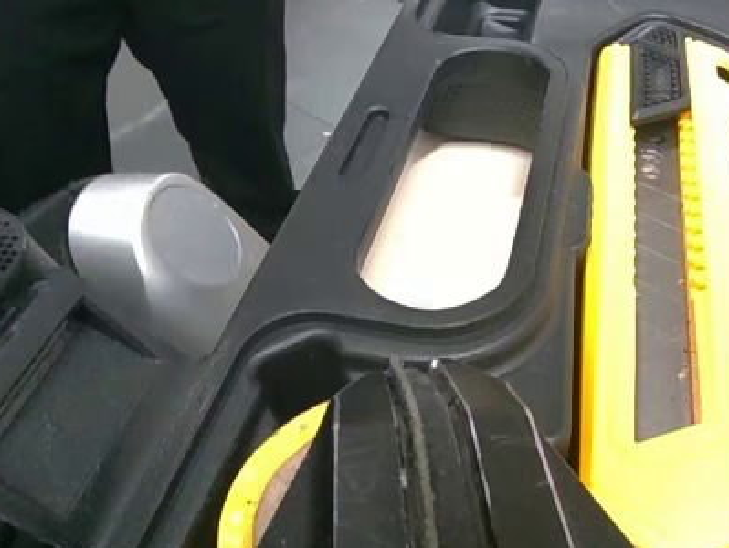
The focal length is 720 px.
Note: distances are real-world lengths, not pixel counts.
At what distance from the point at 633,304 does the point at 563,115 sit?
0.06 metres

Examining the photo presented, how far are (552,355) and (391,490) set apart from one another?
61mm

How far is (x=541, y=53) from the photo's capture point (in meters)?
0.17

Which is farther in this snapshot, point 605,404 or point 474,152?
point 474,152

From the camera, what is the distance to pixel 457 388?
7.8cm

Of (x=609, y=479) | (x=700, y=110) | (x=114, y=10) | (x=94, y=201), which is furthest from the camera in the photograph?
(x=114, y=10)

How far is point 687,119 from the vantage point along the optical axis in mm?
157

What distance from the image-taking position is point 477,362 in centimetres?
11.8

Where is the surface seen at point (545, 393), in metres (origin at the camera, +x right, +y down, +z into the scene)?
(0.028, 0.019, 0.113)

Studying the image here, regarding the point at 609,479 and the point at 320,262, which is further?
the point at 320,262

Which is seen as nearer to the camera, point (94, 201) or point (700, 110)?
point (700, 110)

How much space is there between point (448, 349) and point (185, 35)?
0.75 meters

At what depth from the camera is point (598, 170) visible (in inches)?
5.88

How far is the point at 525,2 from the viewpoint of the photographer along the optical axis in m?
0.23

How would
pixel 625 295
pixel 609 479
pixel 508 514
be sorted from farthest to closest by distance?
pixel 625 295
pixel 609 479
pixel 508 514

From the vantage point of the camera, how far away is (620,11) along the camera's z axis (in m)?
0.20

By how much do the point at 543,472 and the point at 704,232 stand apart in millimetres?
79

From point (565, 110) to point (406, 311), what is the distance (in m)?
0.07

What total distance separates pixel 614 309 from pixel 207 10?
2.428ft

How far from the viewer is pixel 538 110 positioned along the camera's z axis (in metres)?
0.17

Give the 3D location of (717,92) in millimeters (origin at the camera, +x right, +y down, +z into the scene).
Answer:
(79, -41, 162)

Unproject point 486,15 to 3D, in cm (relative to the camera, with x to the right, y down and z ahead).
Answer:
(3.7, -7.9, 22.2)

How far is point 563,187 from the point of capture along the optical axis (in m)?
0.14
